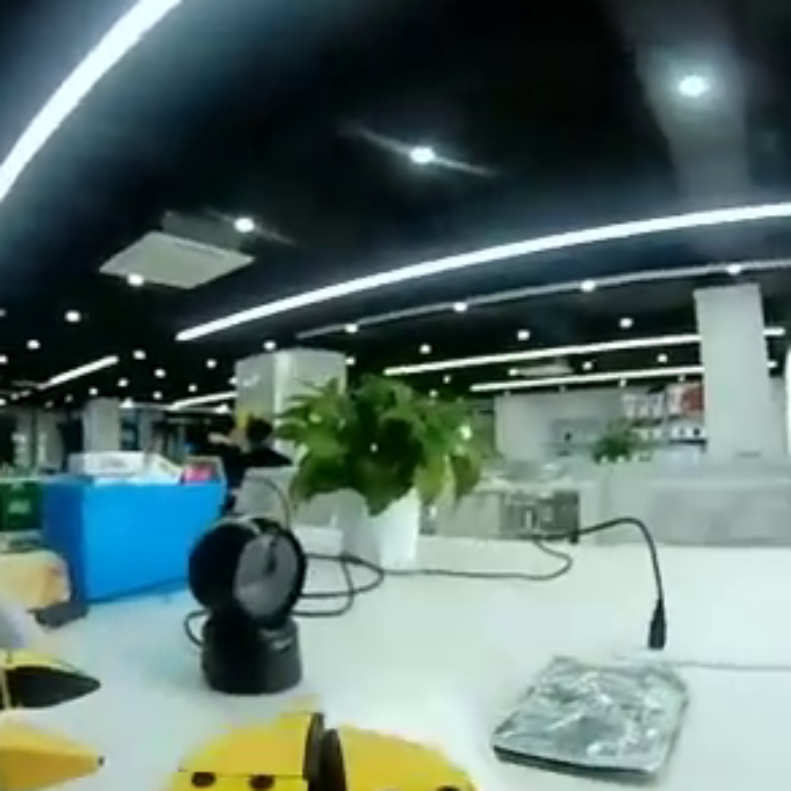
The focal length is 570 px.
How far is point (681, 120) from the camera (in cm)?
242.8
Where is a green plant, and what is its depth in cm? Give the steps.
Position in the image: (382, 441)
Edges: (301, 460), (467, 425)
Apparent size = √((467 − 301)² + (460 − 425)²) = 170 px
Actual size ≈ 27.3 cm
Distance = focal length × actual size / apparent size = 570 × 27.3 / 170 = 91.5 cm
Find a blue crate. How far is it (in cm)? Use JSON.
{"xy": [122, 535], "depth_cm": 67.6}
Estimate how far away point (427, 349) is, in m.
5.36
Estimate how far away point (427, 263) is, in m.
4.29
